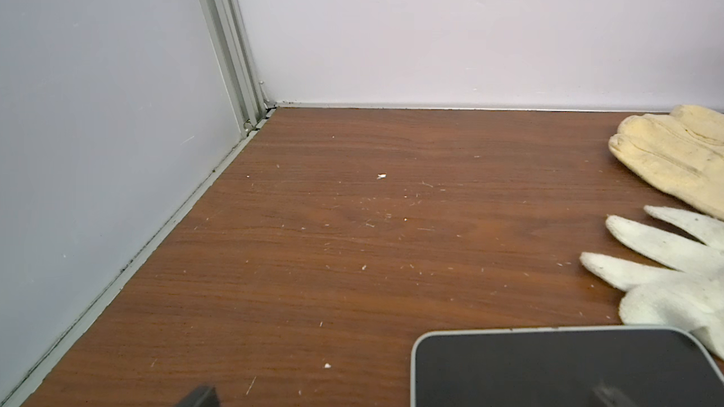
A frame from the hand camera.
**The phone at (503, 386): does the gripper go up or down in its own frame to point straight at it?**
down

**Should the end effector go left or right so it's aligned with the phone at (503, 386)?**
right

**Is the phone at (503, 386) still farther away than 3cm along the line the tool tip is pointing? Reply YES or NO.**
YES

